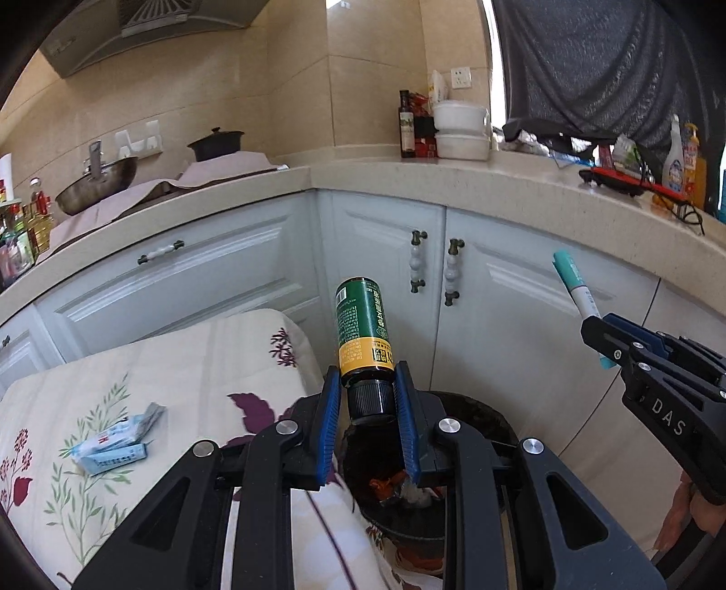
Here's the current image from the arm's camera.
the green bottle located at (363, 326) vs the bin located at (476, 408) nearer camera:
The green bottle
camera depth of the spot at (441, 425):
8 centimeters
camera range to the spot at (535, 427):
40 centimeters
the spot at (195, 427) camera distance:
21 centimeters
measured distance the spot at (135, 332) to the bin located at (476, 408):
75 centimeters
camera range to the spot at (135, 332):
49 centimeters
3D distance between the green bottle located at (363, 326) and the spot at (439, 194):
33 centimeters
